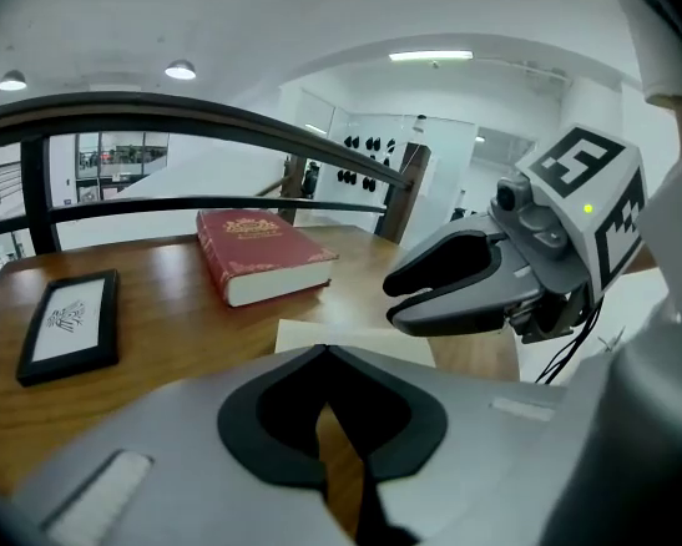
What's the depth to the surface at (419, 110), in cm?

239.6 cm

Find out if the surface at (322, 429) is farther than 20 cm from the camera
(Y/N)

N

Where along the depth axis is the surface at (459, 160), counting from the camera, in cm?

232.6 cm

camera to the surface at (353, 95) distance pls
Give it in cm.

284.9 cm

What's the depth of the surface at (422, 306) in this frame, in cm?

11.4 cm

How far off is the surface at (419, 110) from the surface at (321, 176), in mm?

2258 mm

